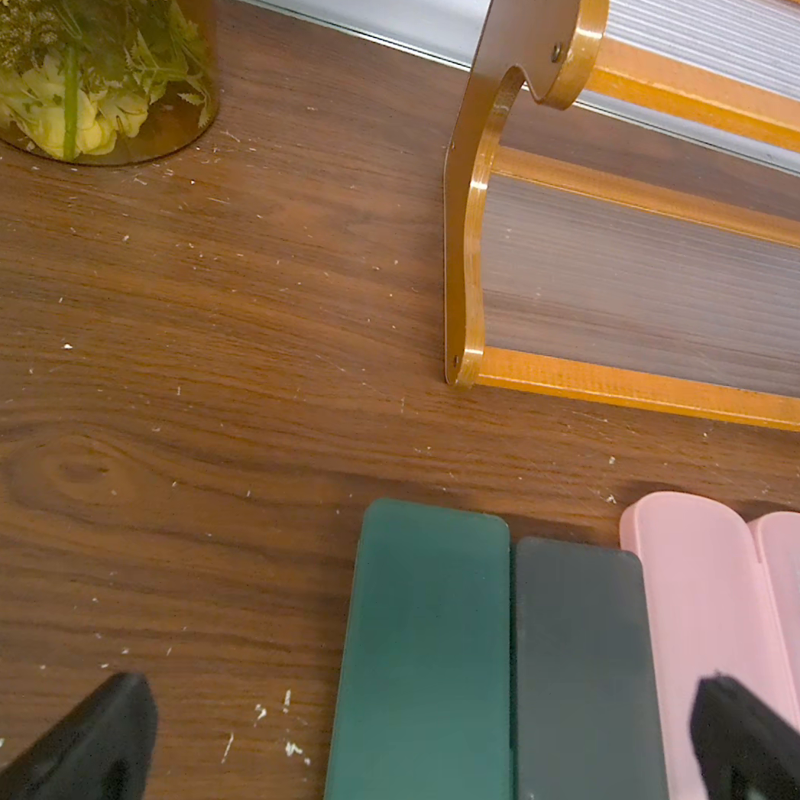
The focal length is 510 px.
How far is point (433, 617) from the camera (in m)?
0.23
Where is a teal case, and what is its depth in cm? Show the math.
Location: (419, 735)
Opposite edges: (343, 656), (510, 656)
Size in pixels = 510 - 343 = 167 px
Real size ≈ 7.3 cm
Depth = focal length × real size / size in pixels = 510 × 7.3 / 167 = 22.3 cm
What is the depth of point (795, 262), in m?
0.43
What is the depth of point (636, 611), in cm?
24.8
